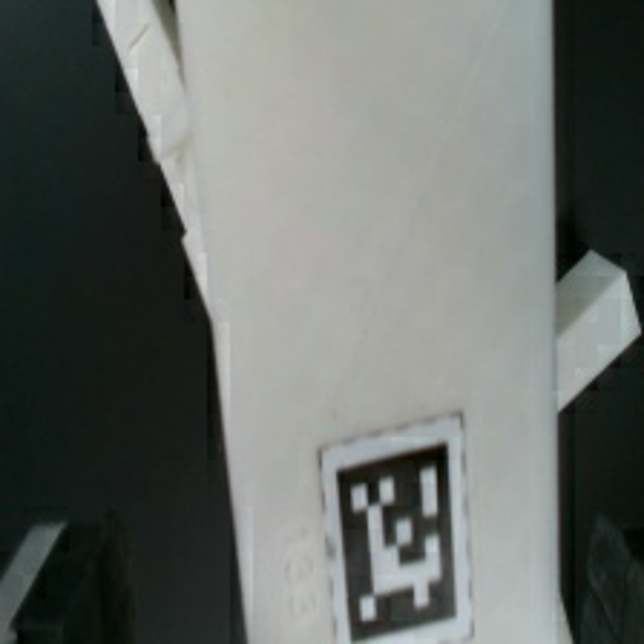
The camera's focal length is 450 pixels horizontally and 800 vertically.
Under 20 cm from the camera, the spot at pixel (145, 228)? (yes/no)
no

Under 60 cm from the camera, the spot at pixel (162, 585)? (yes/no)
yes

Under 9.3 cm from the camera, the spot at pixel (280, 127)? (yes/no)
yes

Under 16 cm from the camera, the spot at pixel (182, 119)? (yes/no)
no

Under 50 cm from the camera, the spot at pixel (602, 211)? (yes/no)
yes

